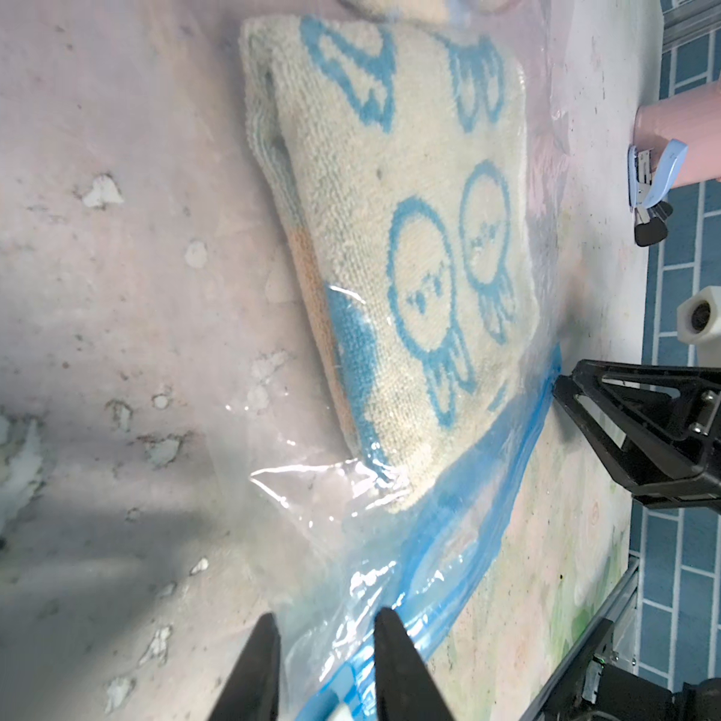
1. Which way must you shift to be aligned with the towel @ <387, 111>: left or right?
Right
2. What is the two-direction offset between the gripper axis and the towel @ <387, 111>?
Right 0.7 in; up 4.0 in
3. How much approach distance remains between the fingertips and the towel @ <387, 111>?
~2.9 in
